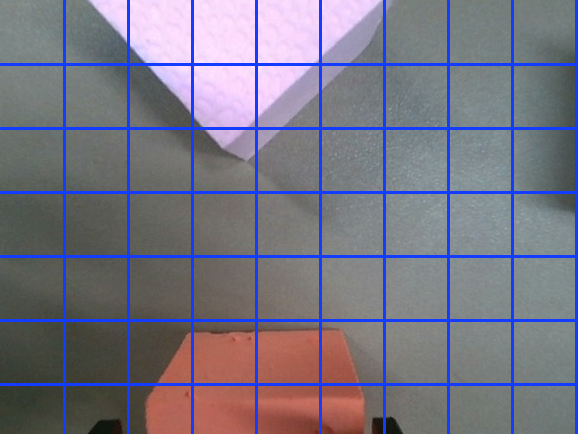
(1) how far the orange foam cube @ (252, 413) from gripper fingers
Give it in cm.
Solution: 4.8 cm
